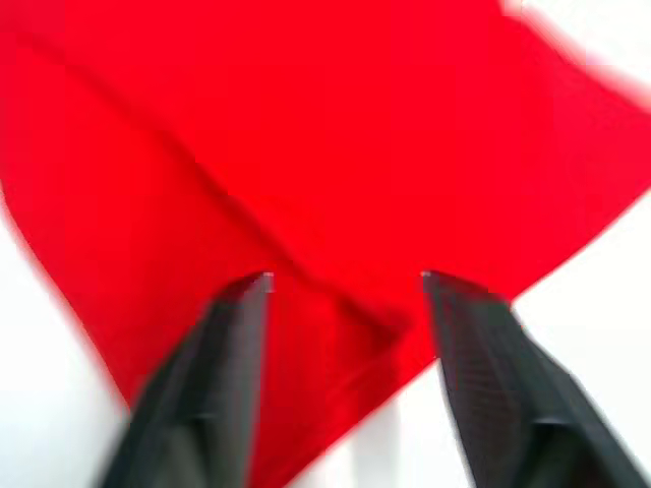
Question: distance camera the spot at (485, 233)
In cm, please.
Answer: Around 13.6 centimetres.

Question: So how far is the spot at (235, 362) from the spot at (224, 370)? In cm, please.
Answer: Around 0.5 centimetres.

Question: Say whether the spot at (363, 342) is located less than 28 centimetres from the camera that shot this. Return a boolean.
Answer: True

